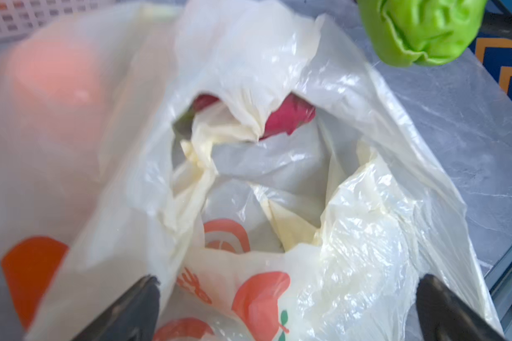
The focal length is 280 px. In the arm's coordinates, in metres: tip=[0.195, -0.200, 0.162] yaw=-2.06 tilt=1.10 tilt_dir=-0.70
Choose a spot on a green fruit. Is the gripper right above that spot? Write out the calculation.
Green fruit: pixel (420, 9)
Spot straight below the gripper: (214, 312)
Error right in the image ≈ 0.052 m
Error up in the image ≈ 0.115 m
Image right, in the arm's axes = (cos(yaw), sin(yaw)) = (cos(-2.06), sin(-2.06)) = (-0.470, -0.883)
Image up, in the arm's axes = (-sin(yaw), cos(yaw)) = (0.883, -0.470)
Move = error right · image right + error up · image up = 0.052 · (-0.470, -0.883) + 0.115 · (0.883, -0.470) = (0.077, -0.100) m
Target = tip + move = (0.195, -0.200) + (0.077, -0.100) = (0.272, -0.300) m
Distance to move = √(0.077² + (-0.100)²) = 0.126 m
Lined up (within 0.02 m)? 0.126 ≥ 0.02, so no
